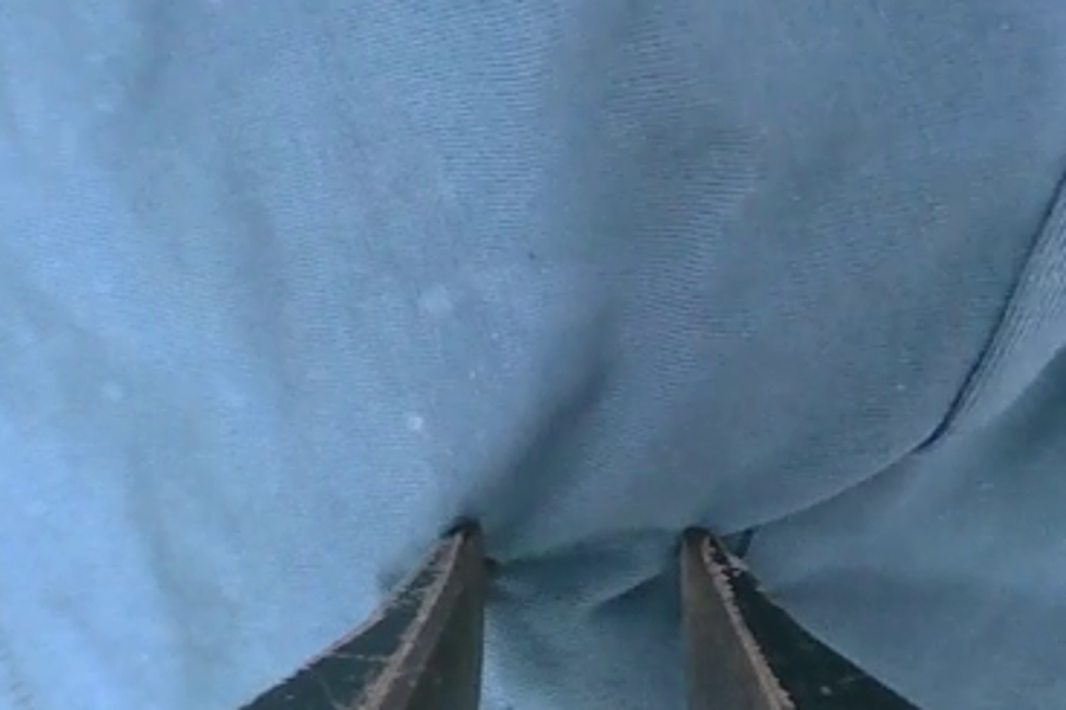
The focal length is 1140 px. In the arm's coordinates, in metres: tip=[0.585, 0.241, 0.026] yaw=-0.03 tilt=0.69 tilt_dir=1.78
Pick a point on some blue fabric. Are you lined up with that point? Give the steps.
Blue fabric: at (931, 152)
Where the gripper would land if lowered vertically: (579, 560)
Offset right in the image ≈ 0.041 m
Offset up in the image ≈ 0.051 m
Image right, in the arm's axes = (cos(yaw), sin(yaw)) = (cos(-0.03), sin(-0.03)) = (1.000, -0.030)
Image up, in the arm's axes = (-sin(yaw), cos(yaw)) = (0.030, 1.000)
Move = offset right * image right + offset up * image up = 0.041 * (1.000, -0.030) + 0.051 * (0.030, 1.000) = (0.043, 0.050) m
Target = tip + move = (0.585, 0.241) + (0.043, 0.050) = (0.628, 0.291) m
Distance to move = sqrt(0.043^2 + 0.050^2) = 0.066 m
Lined up (within 0.02 m)? 0.066 >= 0.02, so no
